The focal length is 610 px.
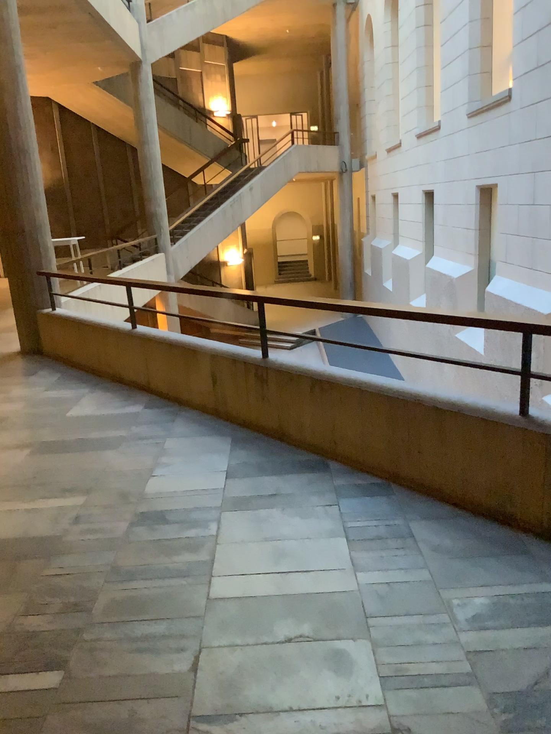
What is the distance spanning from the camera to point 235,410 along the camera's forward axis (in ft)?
14.2

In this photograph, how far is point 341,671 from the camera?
1991 mm

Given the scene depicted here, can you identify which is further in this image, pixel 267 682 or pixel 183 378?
pixel 183 378

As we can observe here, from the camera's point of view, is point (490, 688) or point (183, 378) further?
point (183, 378)

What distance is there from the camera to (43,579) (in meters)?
2.60

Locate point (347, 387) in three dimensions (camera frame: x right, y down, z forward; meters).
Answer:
(0.42, 0.16, 3.48)

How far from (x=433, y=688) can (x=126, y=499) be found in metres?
1.90

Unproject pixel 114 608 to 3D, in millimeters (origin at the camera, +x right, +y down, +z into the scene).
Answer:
(-620, 969, 2371)

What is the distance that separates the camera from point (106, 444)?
4039 mm

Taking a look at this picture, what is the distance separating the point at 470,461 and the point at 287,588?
1.11 meters

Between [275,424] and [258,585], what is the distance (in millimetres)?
1637

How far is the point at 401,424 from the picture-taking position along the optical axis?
3227mm

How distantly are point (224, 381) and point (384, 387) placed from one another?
1.47 meters

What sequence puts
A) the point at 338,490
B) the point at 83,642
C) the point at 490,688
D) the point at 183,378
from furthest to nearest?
the point at 183,378, the point at 338,490, the point at 83,642, the point at 490,688

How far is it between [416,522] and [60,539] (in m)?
1.69

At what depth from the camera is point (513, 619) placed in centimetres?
217

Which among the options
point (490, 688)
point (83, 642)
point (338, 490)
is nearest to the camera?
point (490, 688)

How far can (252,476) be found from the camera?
346cm

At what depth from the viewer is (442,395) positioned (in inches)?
121

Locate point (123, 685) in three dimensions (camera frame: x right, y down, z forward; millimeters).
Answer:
(-494, 1070, 1997)

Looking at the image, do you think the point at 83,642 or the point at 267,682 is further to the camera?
the point at 83,642

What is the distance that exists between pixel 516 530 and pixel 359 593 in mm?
868

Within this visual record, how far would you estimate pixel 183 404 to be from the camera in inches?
189
